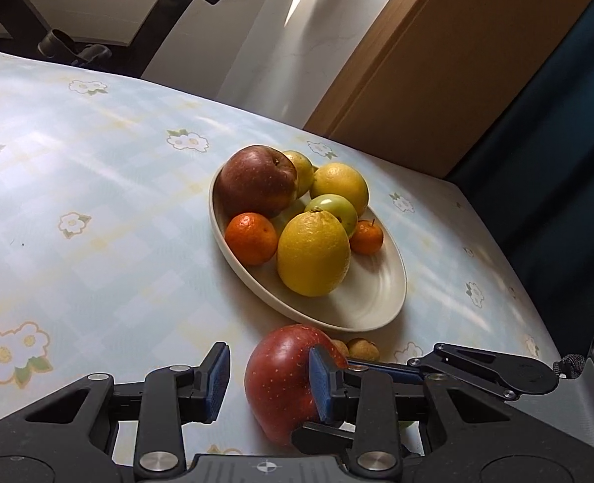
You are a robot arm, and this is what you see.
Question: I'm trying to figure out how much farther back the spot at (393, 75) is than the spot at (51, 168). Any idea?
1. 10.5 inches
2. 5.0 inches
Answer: 1. 10.5 inches

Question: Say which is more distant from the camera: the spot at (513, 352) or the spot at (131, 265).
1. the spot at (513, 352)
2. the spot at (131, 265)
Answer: 1. the spot at (513, 352)

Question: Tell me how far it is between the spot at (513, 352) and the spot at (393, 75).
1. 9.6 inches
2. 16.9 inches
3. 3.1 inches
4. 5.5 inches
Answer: 2. 16.9 inches

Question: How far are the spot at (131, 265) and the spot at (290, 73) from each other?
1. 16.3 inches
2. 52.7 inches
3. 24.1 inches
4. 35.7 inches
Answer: 3. 24.1 inches

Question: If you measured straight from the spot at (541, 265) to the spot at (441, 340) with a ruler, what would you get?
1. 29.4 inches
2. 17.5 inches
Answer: 2. 17.5 inches

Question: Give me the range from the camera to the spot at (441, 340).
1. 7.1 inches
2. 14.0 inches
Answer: 2. 14.0 inches

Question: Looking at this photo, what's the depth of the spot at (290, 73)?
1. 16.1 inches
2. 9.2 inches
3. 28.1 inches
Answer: 3. 28.1 inches

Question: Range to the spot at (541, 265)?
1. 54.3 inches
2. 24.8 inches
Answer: 2. 24.8 inches

